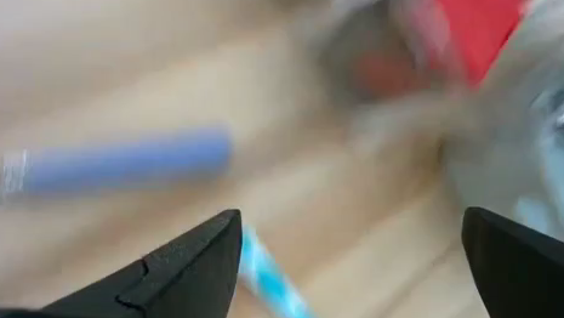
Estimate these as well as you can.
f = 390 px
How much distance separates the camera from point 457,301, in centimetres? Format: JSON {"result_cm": 26.1}
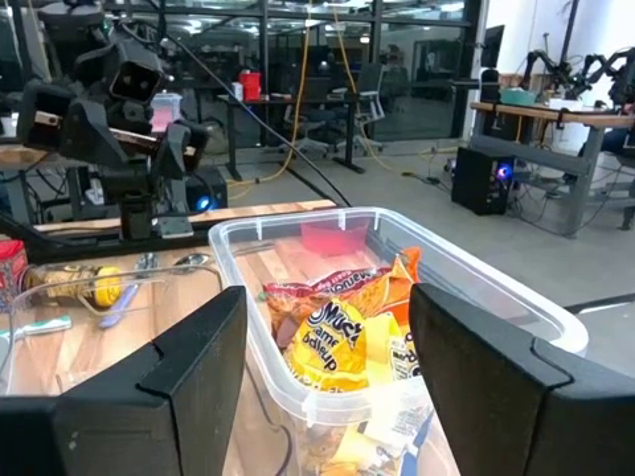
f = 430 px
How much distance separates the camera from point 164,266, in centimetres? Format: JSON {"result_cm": 62.7}
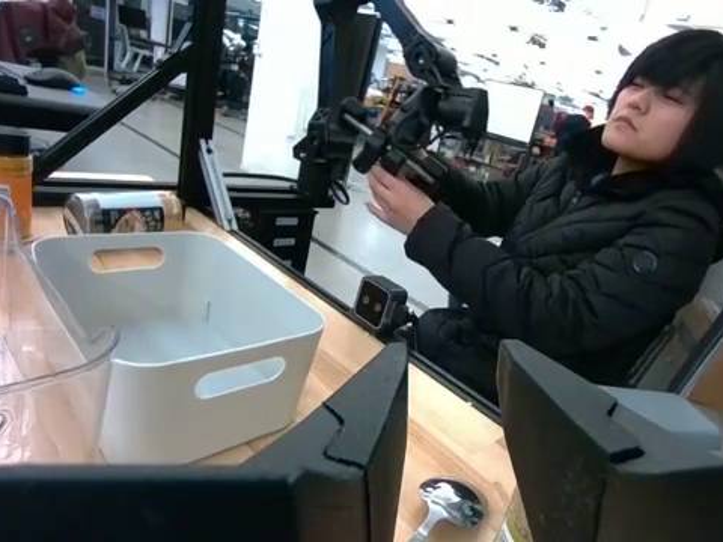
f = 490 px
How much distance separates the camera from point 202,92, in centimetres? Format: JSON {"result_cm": 74.1}
